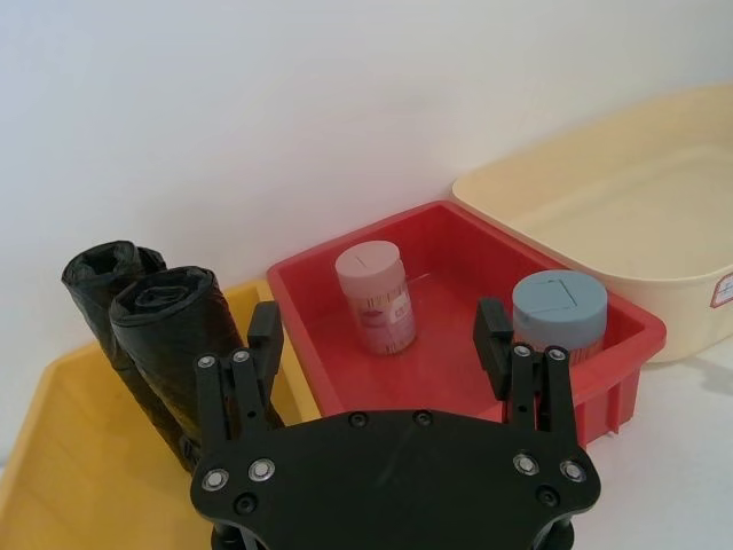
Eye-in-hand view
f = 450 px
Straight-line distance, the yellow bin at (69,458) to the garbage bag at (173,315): 9.1 in.
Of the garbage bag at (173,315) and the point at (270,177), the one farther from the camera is the point at (270,177).
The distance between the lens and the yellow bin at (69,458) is 12.8 in.
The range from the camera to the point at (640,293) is 11.0 in.
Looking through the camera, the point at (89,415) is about 15.0 in away.
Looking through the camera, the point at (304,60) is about 14.1 in away.
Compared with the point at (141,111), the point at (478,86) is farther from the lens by 5.1 in.
